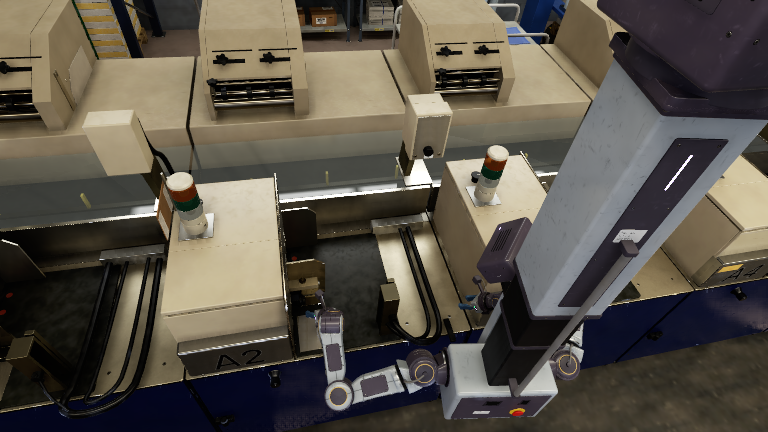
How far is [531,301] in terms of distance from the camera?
0.906 meters

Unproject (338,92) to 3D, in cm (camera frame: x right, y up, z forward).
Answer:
(-25.8, 70.0, 246.1)

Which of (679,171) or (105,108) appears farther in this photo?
(105,108)

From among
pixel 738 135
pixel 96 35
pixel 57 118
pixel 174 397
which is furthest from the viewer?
pixel 96 35

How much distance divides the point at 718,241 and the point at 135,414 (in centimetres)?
260.4

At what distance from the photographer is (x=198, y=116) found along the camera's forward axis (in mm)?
2214

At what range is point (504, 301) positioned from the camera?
108.7cm

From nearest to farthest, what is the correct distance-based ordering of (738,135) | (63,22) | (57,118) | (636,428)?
(738,135)
(57,118)
(63,22)
(636,428)

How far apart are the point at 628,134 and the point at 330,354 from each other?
1.029 metres

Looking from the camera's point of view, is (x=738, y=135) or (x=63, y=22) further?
(x=63, y=22)

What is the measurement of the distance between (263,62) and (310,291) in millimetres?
1165

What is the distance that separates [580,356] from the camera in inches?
53.34

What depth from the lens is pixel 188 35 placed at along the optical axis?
5154 millimetres

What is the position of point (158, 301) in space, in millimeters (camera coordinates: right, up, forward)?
(-944, -358, 1820)

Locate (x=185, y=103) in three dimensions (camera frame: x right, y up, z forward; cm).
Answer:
(-104.2, 59.1, 228.1)

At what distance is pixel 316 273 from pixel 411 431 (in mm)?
1195

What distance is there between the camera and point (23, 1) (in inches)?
86.26

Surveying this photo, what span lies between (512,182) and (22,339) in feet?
6.165

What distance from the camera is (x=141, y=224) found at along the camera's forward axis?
6.277 ft

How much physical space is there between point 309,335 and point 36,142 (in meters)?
1.589

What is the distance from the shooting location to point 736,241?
189.5 centimetres

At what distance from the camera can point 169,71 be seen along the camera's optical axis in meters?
2.477

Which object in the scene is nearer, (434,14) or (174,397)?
(174,397)
